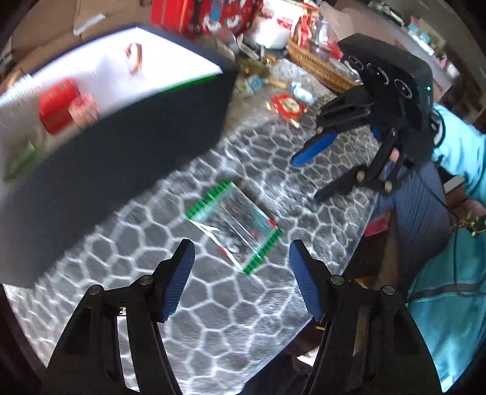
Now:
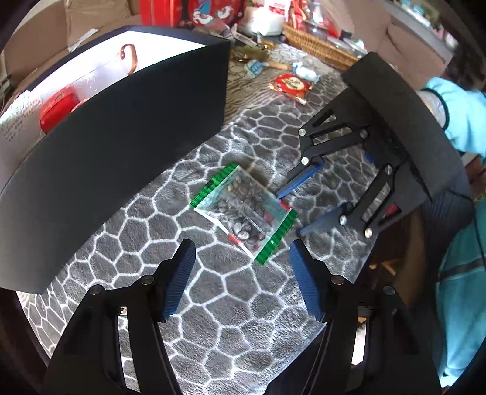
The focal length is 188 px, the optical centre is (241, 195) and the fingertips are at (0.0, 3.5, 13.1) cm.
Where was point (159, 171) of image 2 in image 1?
[153, 179]
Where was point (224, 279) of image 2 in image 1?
[210, 288]
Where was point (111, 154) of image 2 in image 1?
[112, 165]
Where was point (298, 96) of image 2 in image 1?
[292, 118]
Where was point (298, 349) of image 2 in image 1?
[272, 353]
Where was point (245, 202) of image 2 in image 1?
[236, 218]
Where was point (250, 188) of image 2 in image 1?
[242, 205]
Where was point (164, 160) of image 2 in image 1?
[160, 170]
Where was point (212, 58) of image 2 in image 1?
[219, 82]
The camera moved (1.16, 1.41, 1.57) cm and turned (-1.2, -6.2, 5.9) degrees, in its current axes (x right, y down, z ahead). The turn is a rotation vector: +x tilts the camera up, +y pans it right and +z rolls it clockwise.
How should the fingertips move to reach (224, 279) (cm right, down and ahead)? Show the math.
Same point in image 1: (210, 288)
Lens distortion: too large to triangulate
Estimated depth ≈ 15.3 cm
Right of the camera ≈ -1.5 cm
Down from the camera ≈ 7.4 cm
Offset = (right, down, depth) - fingertips = (-1.5, 7.4, 15.3) - (0.0, 3.5, 13.1) = (-1.5, 3.9, 2.2) cm
If I closed now, would that point be between the fingertips? no
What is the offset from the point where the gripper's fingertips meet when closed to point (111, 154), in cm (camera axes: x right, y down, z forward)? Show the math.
Same point in image 1: (112, 165)
Lens distortion: too large to triangulate
Estimated depth ≈ 11.8 cm
Right of the camera ≈ -10.1 cm
Down from the camera ≈ -3.2 cm
Offset = (right, down, depth) - fingertips = (-10.1, -3.2, 11.8) - (0.0, 3.5, 13.1) = (-10.1, -6.7, -1.3) cm
If I closed now, would that point be between the fingertips? no
